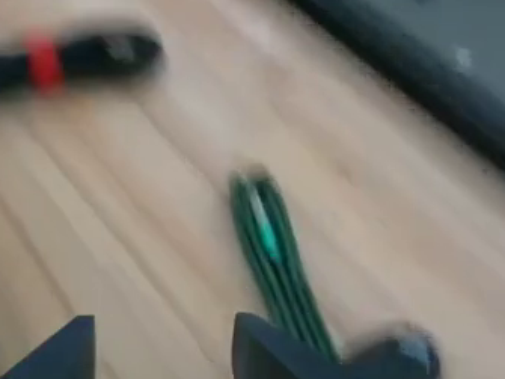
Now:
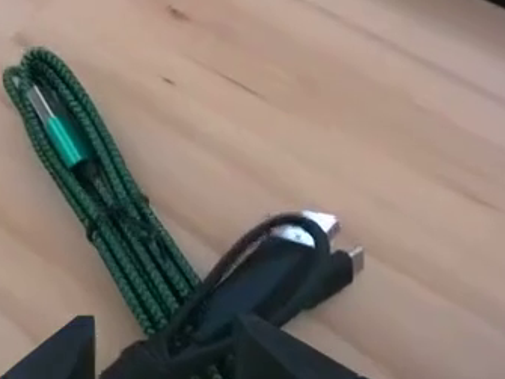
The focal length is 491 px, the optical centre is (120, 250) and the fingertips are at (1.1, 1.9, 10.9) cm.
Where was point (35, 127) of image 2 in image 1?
[248, 223]
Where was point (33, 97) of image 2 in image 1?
[254, 202]
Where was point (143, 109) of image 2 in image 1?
[318, 234]
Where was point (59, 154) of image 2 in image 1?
[264, 247]
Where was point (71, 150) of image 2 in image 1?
[273, 247]
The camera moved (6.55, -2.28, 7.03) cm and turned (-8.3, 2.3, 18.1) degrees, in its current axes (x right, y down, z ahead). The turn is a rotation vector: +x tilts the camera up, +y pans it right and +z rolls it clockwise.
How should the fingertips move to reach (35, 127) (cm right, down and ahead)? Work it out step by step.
Match in image 1: (248, 223)
Lens distortion: small
With the camera's turn undone = (248, 223) rotated by (8.3, -2.3, -18.1) degrees = (204, 116)
Parallax in x = 204 - 35 = 169 px
Pixels from centre = 204 - 120 = 84 px
Depth = (focal length × move right - pixels from centre × move ahead) / parallax = (491 × 6.55 - 84 × 7.03) / 169 = (3216.05 - 590.52) / 169 = 2625.53 / 169 = 15.5 cm
Right of the camera = (x - centre x) × depth / focal length = (35 - 120) × 15.5 / 491 = -2.7 cm
Down from the camera = (y - centre y) × depth / focal length = (127 - 250) × 15.5 / 491 = -3.9 cm
From the fingertips = (right, down, depth) - fingertips = (-2.7, -3.9, 15.5) - (1.1, 1.9, 10.9) = (-3.8, -5.8, 4.6) cm
If I closed now, would that point be between the fingertips? no
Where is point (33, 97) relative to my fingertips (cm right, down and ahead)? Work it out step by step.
Match in image 1: (254, 202)
Lens distortion: small
With the camera's turn undone = (254, 202) rotated by (8.3, -2.3, -18.1) degrees = (204, 93)
Parallax in x = 204 - 33 = 171 px
Pixels from centre = 204 - 120 = 84 px
Depth = (focal length × move right - pixels from centre × move ahead) / parallax = (491 × 6.55 - 84 × 7.03) / 171 = (3216.05 - 590.52) / 171 = 2625.53 / 171 = 15.4 cm
Right of the camera = (x - centre x) × depth / focal length = (33 - 120) × 15.4 / 491 = -2.7 cm
Down from the camera = (y - centre y) × depth / focal length = (97 - 250) × 15.4 / 491 = -4.8 cm
From the fingertips = (right, down, depth) - fingertips = (-2.7, -4.8, 15.4) - (1.1, 1.9, 10.9) = (-3.8, -6.7, 4.5) cm
If I closed now, would that point be between the fingertips? no
